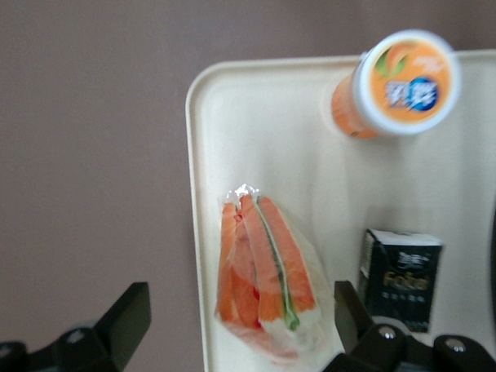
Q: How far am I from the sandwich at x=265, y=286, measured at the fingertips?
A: 0.7 inches
